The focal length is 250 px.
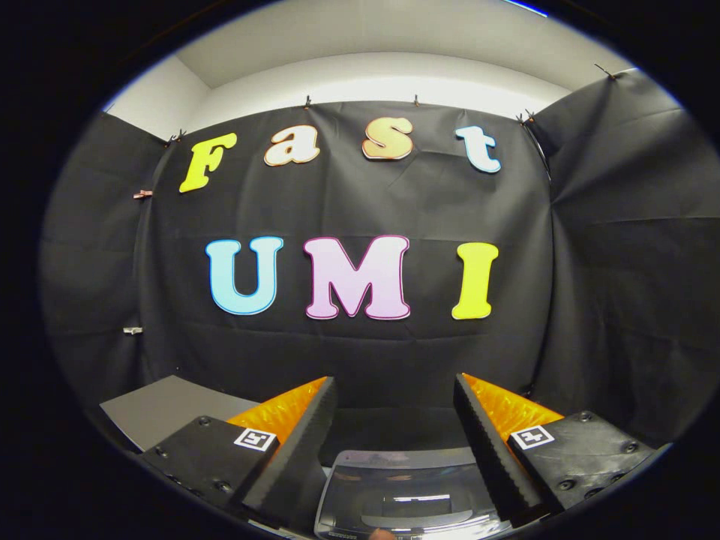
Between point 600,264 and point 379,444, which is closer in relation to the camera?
point 600,264

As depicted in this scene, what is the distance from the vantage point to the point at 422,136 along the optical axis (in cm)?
79.7

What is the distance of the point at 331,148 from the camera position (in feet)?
2.664

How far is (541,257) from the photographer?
718 mm

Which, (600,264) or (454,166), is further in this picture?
(454,166)

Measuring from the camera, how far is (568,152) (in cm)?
56.5

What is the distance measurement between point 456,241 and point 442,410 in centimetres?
73.7

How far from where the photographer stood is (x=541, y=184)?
0.726 metres

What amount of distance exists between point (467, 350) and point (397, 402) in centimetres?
34.2

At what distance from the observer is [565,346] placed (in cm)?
62.0

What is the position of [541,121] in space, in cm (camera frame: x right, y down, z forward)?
(74.2, -77.8, 64.9)

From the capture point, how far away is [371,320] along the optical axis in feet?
2.615

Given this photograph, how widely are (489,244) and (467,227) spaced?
0.335 feet

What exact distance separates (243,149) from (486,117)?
41.44 inches

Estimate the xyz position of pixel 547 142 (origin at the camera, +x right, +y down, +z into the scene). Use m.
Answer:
(0.749, -0.641, 0.669)

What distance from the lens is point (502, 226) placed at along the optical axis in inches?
29.78
